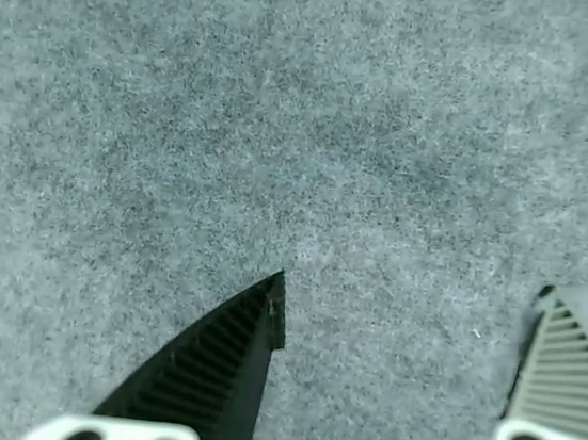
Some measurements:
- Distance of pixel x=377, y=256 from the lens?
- ~158 mm.
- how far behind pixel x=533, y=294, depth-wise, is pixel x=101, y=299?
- ~34 mm.
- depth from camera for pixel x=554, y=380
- ~85 mm.
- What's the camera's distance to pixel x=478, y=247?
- ~151 mm.
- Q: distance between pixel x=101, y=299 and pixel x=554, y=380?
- ~152 mm.
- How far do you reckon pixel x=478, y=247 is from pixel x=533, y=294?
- ~21 mm.
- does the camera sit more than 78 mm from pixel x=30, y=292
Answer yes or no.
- Yes.
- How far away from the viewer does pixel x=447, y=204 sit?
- ~152 mm.
